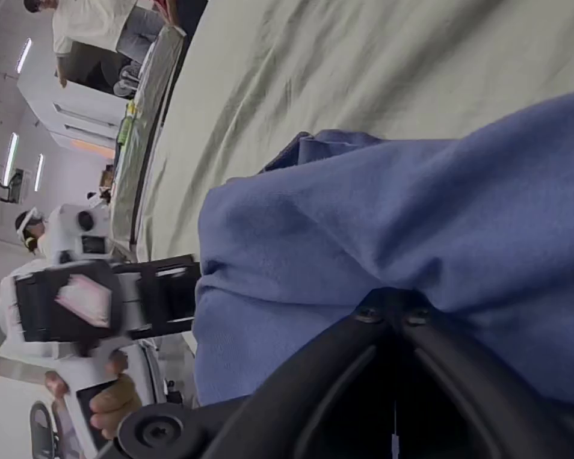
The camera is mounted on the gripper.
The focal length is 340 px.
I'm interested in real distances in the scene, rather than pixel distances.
Checking: how far is point <339, 297> from point <219, 40>?
Answer: 536 mm
Checking: how far is point <353, 363> from point <411, 160>?
Answer: 63 mm
Checking: how far is point <540, 41> from point <266, 340>?
Answer: 162 mm
Of point <259, 44> and point <411, 160>, which sits deeper in the scene?
Answer: point <259, 44>
